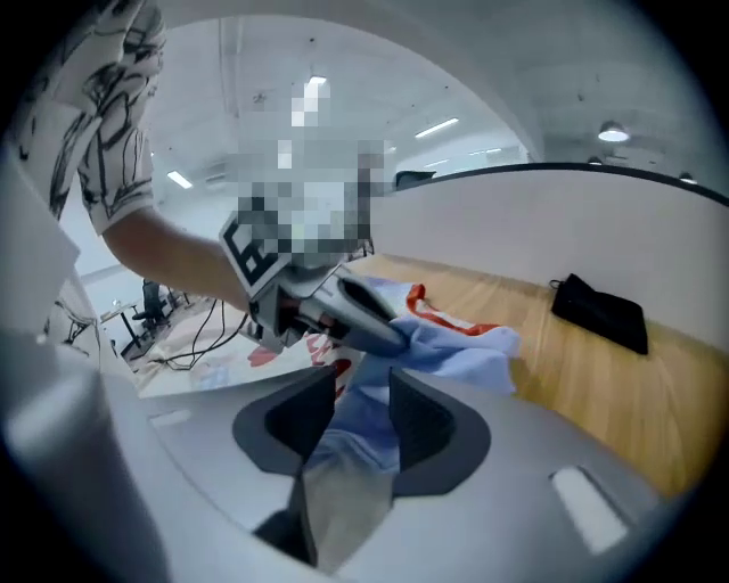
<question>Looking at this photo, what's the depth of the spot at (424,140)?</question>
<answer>roughly 163.4 inches</answer>
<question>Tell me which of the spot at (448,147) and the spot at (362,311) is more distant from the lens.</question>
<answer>the spot at (448,147)</answer>
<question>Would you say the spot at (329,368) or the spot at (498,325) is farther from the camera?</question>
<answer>the spot at (498,325)</answer>
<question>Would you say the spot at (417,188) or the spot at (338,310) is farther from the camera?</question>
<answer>the spot at (417,188)</answer>
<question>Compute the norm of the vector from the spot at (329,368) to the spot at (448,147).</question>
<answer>roughly 232.6 inches</answer>
